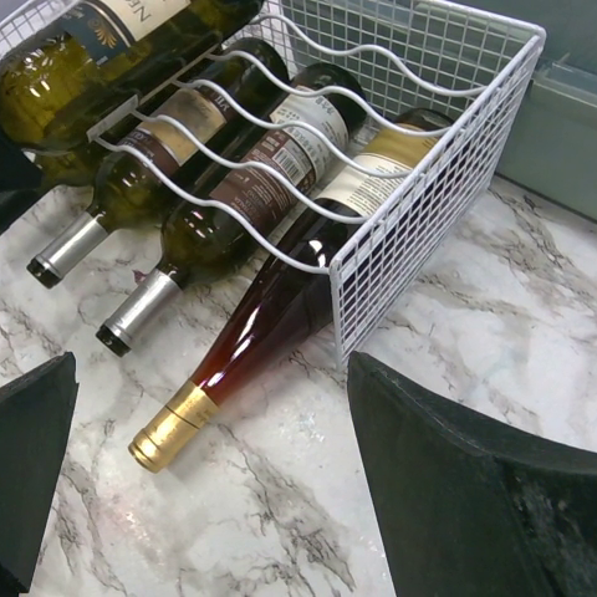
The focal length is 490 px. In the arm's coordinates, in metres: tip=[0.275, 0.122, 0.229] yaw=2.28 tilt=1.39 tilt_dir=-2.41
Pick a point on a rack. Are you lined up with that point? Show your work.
Rack: pixel (453, 59)
Where the gripper would land if lowered vertically: (277, 485)
Error right in the picture ≈ 0.148 m
Error up in the picture ≈ 0.249 m
Picture right, in the arm's axes = (cos(yaw), sin(yaw)) = (cos(2.28), sin(2.28)) = (-0.651, 0.759)
Picture up, in the arm's axes = (-sin(yaw), cos(yaw)) = (-0.759, -0.651)
Move = error right * picture right + error up * picture up = 0.148 * (-0.651, 0.759) + 0.249 * (-0.759, -0.651) = (-0.285, -0.050) m
Goal = tip + move = (0.275, 0.122) + (-0.285, -0.050) = (-0.010, 0.072) m
Distance to move = sqrt((-0.285)^2 + (-0.050)^2) = 0.289 m
Lined up (within 0.02 m)? 0.289 >= 0.02, so no
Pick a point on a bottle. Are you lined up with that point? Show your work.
Bottle: pixel (284, 307)
Where the gripper would land if lowered vertically: (277, 485)
Error right in the picture ≈ 0.017 m
Error up in the picture ≈ 0.104 m
Picture right, in the arm's axes = (cos(yaw), sin(yaw)) = (cos(2.28), sin(2.28)) = (-0.651, 0.759)
Picture up, in the arm's axes = (-sin(yaw), cos(yaw)) = (-0.759, -0.651)
Move = error right * picture right + error up * picture up = 0.017 * (-0.651, 0.759) + 0.104 * (-0.759, -0.651) = (-0.090, -0.055) m
Goal = tip + move = (0.275, 0.122) + (-0.090, -0.055) = (0.185, 0.067) m
Distance to move = sqrt((-0.090)^2 + (-0.055)^2) = 0.105 m
Lined up (within 0.02 m)? 0.105 >= 0.02, so no
